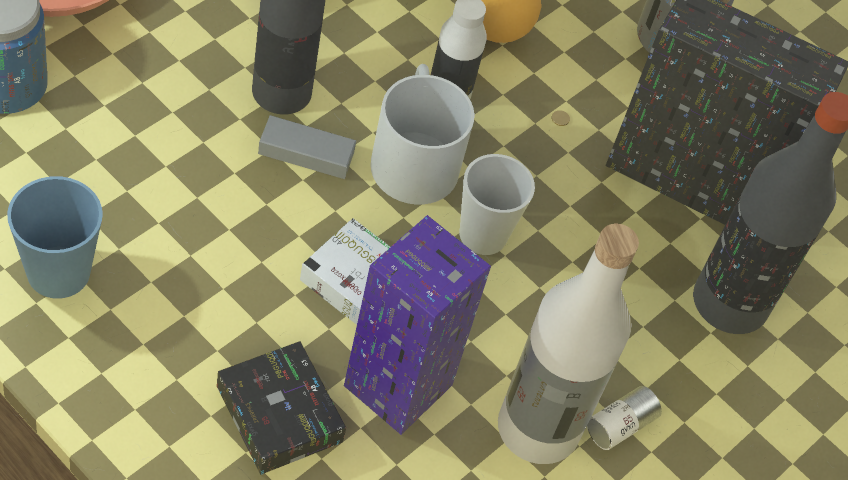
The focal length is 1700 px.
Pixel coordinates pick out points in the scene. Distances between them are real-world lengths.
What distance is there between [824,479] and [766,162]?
298mm

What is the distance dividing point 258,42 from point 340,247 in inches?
8.55

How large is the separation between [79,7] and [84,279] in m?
0.294

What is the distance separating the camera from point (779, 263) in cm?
151.0

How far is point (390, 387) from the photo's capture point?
1.457 meters

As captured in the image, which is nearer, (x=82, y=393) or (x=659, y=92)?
(x=82, y=393)

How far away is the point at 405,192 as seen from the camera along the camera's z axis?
1627 millimetres

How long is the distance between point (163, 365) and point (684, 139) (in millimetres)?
533

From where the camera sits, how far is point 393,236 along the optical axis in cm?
161.6

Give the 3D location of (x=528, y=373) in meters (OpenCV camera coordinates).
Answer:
(0.087, 0.111, 1.413)

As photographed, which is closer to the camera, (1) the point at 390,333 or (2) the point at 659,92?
(1) the point at 390,333

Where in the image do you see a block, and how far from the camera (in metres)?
(307,147), 1.633 metres

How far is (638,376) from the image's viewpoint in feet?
5.147

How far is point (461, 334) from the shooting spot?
1438 millimetres

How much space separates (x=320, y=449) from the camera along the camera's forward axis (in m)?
1.475

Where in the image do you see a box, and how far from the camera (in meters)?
(718,104), 1.563 meters

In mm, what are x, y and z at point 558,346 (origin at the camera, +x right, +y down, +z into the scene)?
(107, 85, 1352)

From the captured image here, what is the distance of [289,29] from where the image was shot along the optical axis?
5.161 feet

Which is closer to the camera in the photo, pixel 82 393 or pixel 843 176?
pixel 82 393
